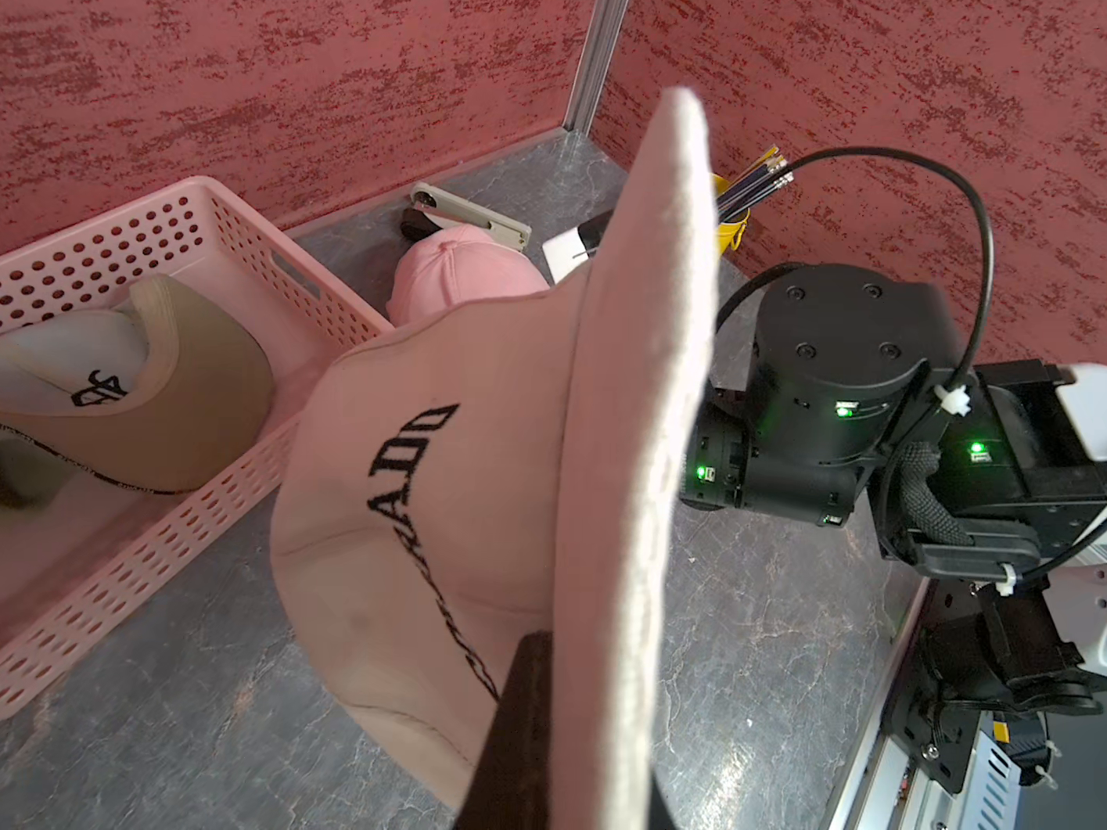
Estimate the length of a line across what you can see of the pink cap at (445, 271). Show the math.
Actual size ≈ 12.4 cm
Endpoints: (394, 284), (521, 253)
Size in the image = √((521 − 394)² + (284 − 253)²) = 131 px
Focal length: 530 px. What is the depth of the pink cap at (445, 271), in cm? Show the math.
Depth = focal length × actual size ÷ size in the image = 530 × 12.4 ÷ 131 = 50.2 cm
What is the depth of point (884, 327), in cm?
19.8
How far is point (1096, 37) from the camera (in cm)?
47.6
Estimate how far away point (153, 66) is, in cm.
41.9
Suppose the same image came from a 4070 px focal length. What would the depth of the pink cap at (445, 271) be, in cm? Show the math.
Depth = focal length × actual size ÷ size in the image = 4070 × 12.4 ÷ 131 = 385.3 cm
